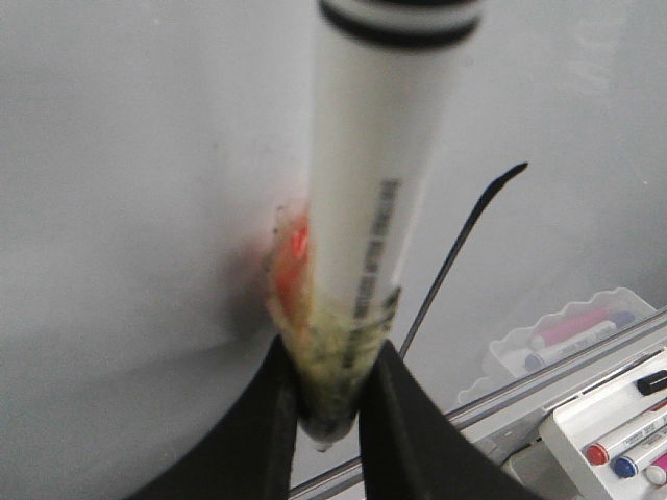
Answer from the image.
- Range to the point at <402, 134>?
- 7.8 centimetres
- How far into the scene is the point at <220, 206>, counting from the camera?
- 9.6 centimetres
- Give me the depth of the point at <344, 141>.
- 8.1 centimetres
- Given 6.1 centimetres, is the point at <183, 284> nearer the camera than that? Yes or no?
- no
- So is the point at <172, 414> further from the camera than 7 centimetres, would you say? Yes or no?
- yes
